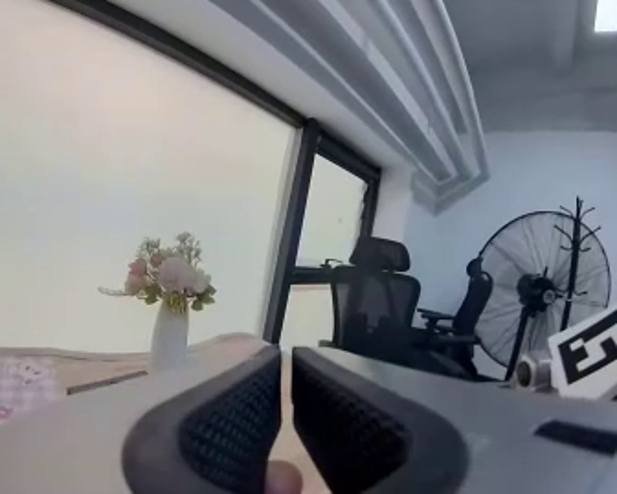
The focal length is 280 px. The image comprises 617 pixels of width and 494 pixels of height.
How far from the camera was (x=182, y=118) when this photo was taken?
995 mm

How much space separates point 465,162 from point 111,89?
2.666 metres

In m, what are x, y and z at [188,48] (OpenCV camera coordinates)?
(-0.478, -0.791, 0.876)

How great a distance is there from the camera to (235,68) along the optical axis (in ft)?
3.417

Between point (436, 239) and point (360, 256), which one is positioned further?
point (436, 239)

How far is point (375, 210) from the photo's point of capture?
2218 millimetres

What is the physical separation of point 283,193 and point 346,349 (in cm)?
90.3

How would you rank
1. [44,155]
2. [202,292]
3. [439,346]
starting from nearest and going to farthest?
[202,292], [44,155], [439,346]

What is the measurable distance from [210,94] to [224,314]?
3.481 ft

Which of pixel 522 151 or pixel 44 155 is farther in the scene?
pixel 522 151

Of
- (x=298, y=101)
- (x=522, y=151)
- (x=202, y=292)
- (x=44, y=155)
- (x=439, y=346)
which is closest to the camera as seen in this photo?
(x=202, y=292)

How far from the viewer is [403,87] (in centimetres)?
136.2

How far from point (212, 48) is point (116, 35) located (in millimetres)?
381

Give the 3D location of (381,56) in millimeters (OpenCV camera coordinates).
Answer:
(377, -932, 1158)

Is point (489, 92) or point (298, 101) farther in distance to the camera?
point (489, 92)

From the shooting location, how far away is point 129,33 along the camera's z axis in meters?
0.721

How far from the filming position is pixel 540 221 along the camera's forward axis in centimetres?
116.4

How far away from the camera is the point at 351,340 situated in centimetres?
144.6

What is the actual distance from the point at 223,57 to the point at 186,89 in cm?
20.7

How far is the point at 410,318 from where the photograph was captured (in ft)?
5.023

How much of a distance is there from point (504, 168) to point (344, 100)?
7.077 ft

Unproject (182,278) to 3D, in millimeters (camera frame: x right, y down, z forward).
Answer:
(-225, 60, 472)

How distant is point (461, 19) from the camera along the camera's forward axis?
6.205 ft
